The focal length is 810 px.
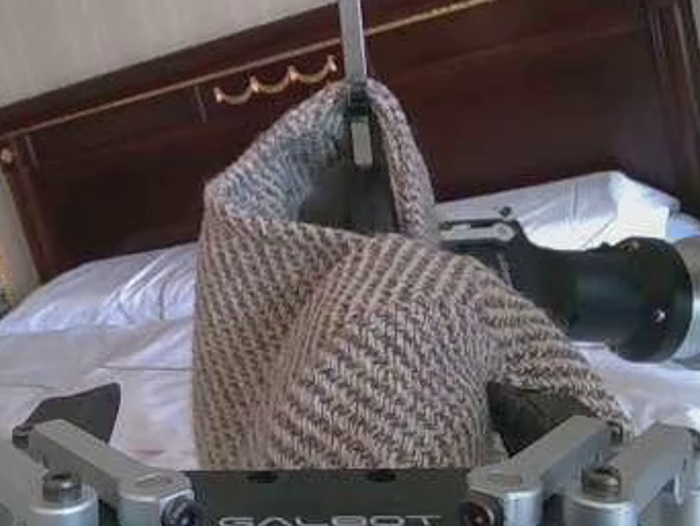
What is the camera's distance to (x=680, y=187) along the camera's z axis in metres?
1.851

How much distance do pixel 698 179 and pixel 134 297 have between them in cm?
131.4

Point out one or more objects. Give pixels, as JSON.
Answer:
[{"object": "jacket", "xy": [361, 308]}]

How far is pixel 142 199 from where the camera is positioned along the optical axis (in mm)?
2274

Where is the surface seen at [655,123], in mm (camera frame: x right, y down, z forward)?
(665, -307, 1827)

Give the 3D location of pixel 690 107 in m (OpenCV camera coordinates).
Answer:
(0.724, -0.336, 1.791)

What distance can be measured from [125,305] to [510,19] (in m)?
1.124

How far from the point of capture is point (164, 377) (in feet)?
4.177

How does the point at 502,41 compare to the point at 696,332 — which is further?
the point at 502,41

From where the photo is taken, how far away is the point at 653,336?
440 millimetres

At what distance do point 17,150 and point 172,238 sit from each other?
0.564 meters

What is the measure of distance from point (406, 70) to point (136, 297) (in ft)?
2.806

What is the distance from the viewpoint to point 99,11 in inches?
86.18

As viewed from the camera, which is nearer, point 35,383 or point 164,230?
point 35,383

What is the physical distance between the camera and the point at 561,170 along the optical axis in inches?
75.60

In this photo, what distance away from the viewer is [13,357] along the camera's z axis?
5.417 ft

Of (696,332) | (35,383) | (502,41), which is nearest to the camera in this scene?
(696,332)

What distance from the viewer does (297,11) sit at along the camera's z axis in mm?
2029
